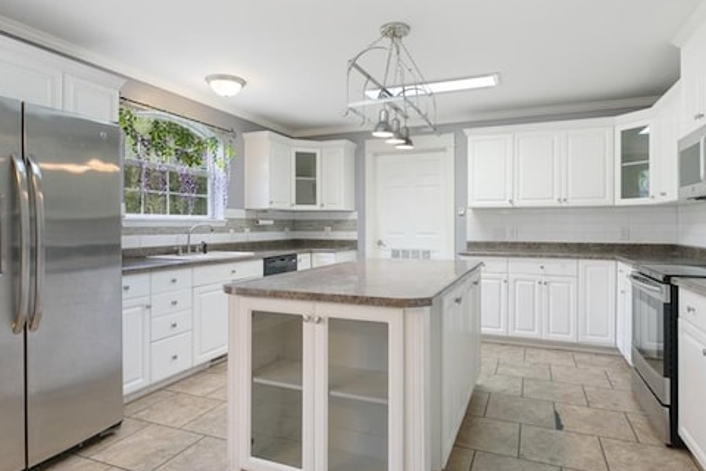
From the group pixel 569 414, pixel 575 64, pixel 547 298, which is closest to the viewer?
pixel 569 414

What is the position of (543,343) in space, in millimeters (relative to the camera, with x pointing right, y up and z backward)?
(1866, -1056, -4161)

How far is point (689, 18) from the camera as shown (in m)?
2.56

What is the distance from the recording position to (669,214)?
160 inches

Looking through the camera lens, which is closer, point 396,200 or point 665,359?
point 665,359

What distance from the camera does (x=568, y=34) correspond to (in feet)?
9.37

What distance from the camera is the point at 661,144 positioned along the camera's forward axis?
3445mm

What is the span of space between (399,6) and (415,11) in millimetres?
113

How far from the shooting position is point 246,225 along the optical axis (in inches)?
199

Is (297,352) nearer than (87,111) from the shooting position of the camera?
Yes

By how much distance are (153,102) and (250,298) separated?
2748mm

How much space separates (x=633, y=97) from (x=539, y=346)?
2629 millimetres

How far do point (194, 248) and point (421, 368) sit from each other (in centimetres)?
320

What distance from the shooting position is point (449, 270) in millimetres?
2496

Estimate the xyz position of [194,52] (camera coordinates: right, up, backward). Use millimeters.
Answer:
(-1157, 1347, -3227)

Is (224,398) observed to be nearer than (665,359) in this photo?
No

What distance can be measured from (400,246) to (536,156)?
1934mm

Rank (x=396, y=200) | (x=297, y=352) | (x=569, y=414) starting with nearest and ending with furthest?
1. (x=297, y=352)
2. (x=569, y=414)
3. (x=396, y=200)

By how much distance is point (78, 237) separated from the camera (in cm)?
227

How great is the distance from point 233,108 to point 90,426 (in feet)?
11.1

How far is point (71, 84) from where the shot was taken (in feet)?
9.05

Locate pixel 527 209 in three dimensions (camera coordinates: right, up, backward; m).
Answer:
(1.93, 0.28, -4.69)

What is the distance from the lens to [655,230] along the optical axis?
4129 mm
